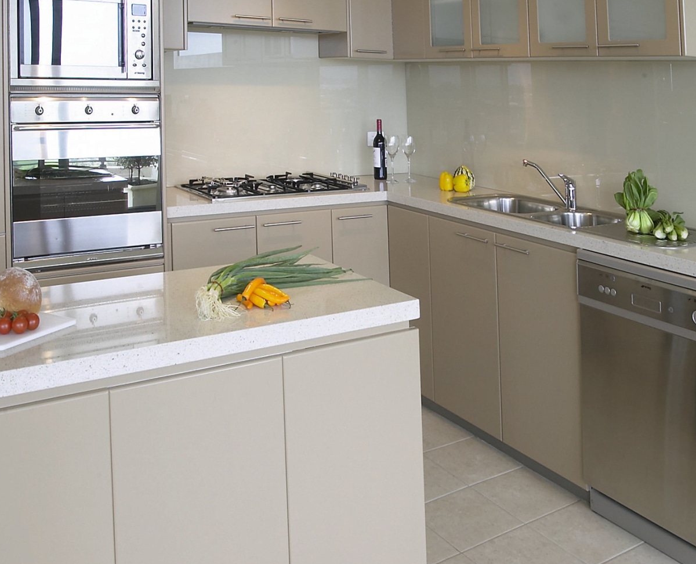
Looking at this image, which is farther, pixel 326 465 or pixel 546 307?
pixel 546 307

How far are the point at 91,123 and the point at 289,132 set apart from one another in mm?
1330

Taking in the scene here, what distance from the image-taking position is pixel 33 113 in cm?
351

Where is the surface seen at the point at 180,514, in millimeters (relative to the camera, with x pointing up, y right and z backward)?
(-467, -334, -1737)

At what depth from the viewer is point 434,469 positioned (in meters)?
3.59

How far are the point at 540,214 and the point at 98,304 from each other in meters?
2.32

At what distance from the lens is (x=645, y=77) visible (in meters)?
3.44

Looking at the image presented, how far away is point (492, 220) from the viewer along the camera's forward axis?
11.7ft

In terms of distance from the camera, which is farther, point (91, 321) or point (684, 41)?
point (684, 41)

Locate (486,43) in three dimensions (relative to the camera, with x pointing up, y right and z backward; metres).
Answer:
(1.04, 0.62, -3.95)

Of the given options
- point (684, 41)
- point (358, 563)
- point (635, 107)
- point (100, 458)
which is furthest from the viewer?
point (635, 107)

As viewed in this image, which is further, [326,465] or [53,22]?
[53,22]

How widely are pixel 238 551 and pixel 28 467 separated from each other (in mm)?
468

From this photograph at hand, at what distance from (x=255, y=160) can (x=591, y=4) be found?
1972mm

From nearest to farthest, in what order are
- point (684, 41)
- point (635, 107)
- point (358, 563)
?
1. point (358, 563)
2. point (684, 41)
3. point (635, 107)

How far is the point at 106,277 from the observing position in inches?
143

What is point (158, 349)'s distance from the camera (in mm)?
1683

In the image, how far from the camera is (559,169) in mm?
3946

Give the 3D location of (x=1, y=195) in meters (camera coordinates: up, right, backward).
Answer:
(0.31, -1.30, -3.46)

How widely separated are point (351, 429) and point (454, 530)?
131 centimetres

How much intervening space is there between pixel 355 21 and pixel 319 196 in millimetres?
985

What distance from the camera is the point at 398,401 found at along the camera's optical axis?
2.00m

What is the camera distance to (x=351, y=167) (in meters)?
4.95
